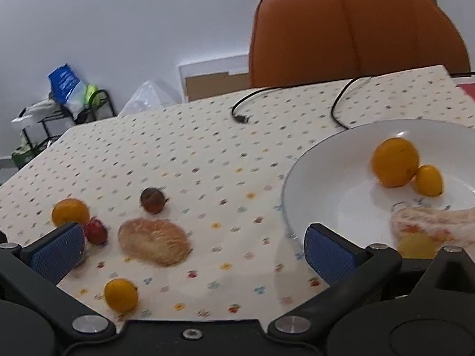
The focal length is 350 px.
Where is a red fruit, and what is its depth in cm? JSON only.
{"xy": [96, 231], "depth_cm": 30.0}
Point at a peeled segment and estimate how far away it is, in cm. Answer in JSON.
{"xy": [446, 224], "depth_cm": 17.7}
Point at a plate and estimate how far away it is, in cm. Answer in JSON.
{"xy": [335, 179], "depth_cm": 27.4}
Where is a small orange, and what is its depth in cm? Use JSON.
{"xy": [121, 295], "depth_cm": 22.1}
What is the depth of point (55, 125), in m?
2.24
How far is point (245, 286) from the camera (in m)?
0.22
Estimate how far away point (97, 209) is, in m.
0.37
